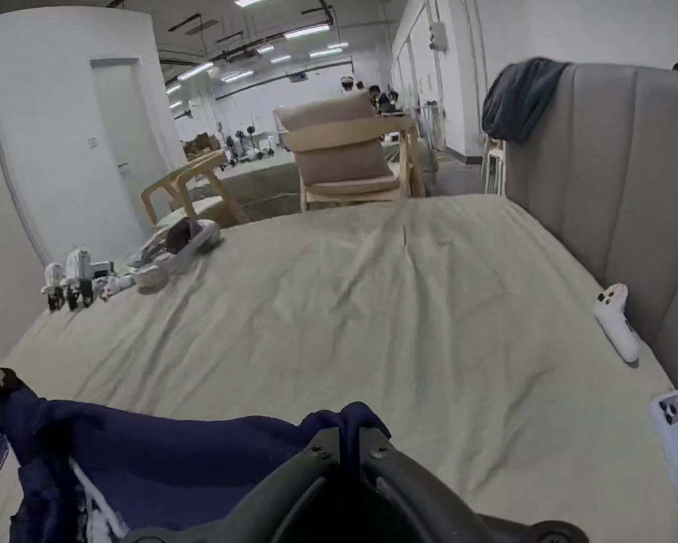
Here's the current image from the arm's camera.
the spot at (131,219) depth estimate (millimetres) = 2440
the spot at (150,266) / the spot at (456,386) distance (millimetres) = 724
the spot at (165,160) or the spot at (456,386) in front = spot at (456,386)
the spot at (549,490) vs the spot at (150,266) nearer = spot at (549,490)
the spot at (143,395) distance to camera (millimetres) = 339
